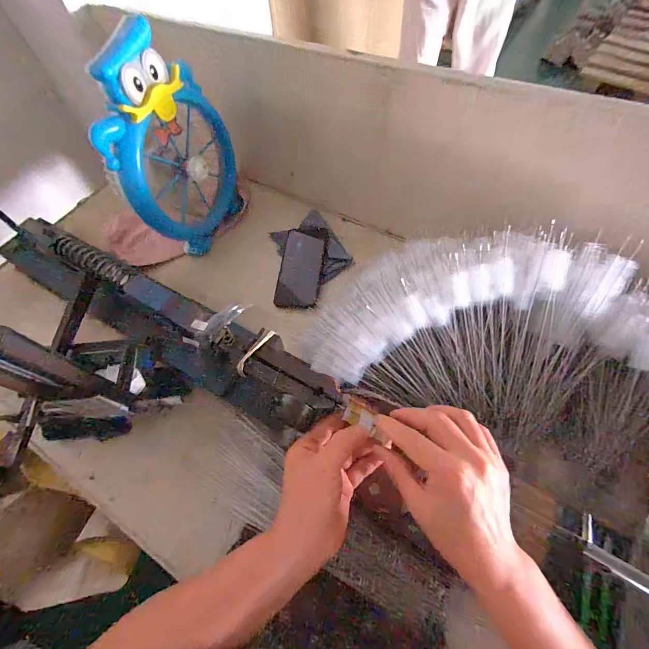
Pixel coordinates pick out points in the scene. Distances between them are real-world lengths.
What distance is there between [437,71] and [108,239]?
634 millimetres

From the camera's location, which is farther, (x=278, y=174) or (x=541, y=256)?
(x=278, y=174)

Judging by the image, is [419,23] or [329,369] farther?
[419,23]

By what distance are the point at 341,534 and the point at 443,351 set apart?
228mm

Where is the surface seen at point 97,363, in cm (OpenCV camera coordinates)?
(-29.0, 4.9, 41.9)

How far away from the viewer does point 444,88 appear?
41.7cm

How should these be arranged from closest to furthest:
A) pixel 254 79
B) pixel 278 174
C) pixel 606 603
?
1. pixel 606 603
2. pixel 254 79
3. pixel 278 174

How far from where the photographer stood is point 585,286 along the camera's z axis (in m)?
0.36

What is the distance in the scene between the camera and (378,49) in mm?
2201

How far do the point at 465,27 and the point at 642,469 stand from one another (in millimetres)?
1595

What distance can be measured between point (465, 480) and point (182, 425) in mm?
397

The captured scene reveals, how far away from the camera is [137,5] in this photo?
769mm

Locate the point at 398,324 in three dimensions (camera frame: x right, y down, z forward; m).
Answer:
(0.085, 0.000, 0.380)

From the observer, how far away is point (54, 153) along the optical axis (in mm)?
983

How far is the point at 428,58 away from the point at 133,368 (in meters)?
1.61

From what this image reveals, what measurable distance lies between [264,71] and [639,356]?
2.285 ft

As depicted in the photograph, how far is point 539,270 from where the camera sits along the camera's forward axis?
34.8 cm

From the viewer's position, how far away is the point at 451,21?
1247mm

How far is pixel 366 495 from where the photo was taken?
38.4 centimetres

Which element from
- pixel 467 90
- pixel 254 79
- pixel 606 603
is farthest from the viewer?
pixel 254 79

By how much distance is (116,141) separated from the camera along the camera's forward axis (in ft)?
1.50

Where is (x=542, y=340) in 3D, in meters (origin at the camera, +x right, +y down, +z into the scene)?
(0.256, 0.019, 0.386)
